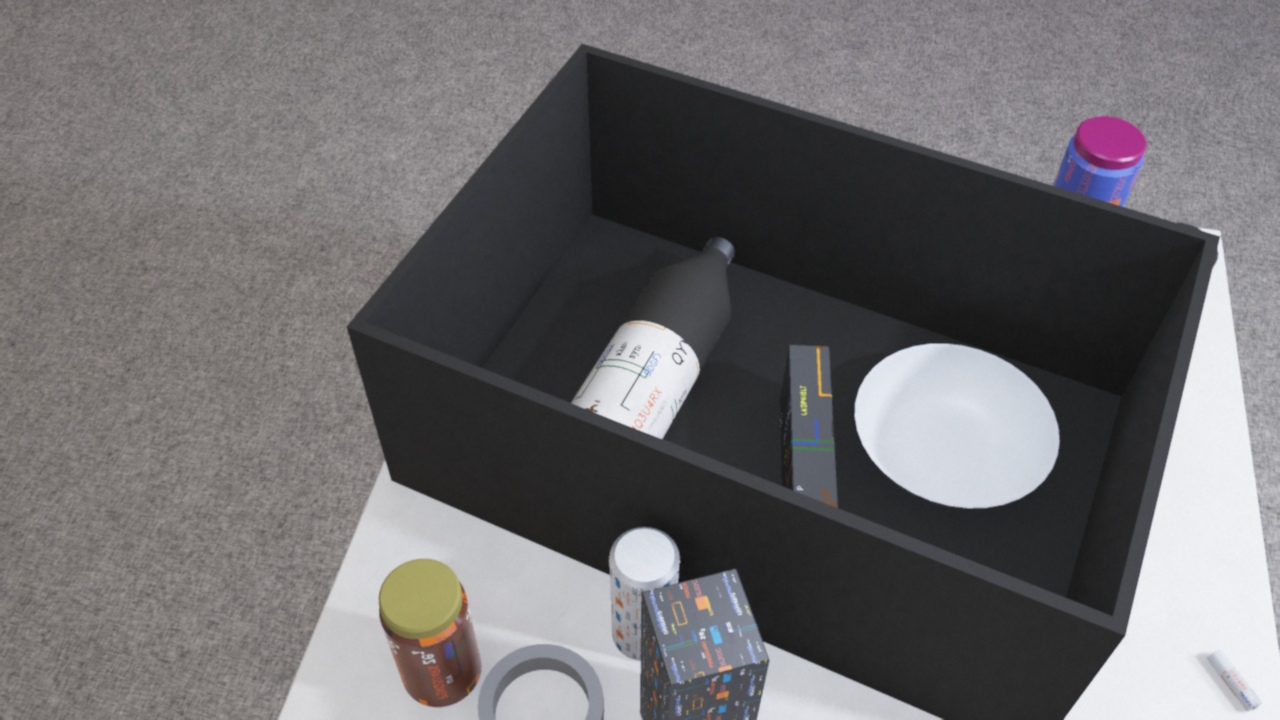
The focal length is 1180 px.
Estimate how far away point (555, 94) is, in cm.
110.6
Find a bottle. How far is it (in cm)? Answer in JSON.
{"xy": [662, 343], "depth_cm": 108.1}
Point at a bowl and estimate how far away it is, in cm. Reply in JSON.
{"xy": [956, 426], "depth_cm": 112.6}
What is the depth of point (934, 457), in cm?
110.3
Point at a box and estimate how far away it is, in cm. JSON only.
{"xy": [701, 651], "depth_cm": 76.7}
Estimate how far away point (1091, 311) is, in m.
1.094
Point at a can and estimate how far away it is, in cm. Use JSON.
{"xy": [634, 574], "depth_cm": 88.3}
